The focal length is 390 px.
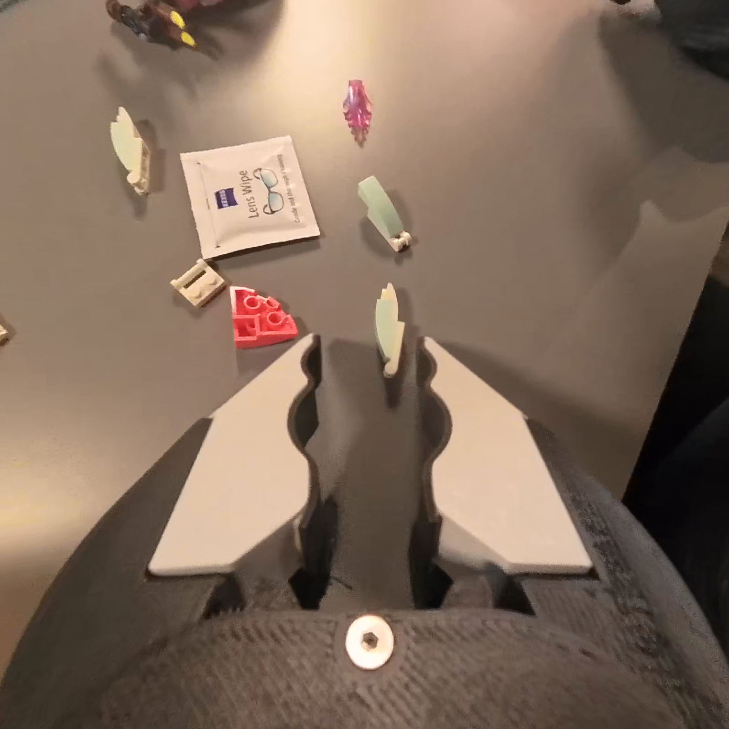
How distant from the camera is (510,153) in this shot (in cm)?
19.3

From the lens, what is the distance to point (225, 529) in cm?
6.8

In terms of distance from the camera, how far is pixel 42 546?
135 millimetres

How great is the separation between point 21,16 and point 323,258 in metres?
0.188

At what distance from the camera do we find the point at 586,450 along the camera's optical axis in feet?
0.511

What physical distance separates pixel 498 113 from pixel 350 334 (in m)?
0.141

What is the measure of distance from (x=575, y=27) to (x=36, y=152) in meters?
0.279

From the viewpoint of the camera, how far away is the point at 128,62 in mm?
192

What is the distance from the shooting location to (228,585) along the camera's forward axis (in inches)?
2.38

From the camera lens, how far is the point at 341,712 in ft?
0.140

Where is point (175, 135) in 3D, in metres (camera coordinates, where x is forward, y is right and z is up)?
(0.184, -0.086, 0.104)

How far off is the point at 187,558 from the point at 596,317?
181 millimetres

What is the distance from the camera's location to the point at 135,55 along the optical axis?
194mm

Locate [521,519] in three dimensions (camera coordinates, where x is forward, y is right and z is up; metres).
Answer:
(0.068, 0.029, -0.029)

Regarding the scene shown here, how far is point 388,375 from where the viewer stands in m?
0.154

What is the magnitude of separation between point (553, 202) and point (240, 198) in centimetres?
14.7

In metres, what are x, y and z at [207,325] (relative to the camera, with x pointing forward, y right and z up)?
(0.161, -0.064, 0.015)

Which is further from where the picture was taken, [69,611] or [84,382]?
[84,382]

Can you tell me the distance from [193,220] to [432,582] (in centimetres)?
17.8
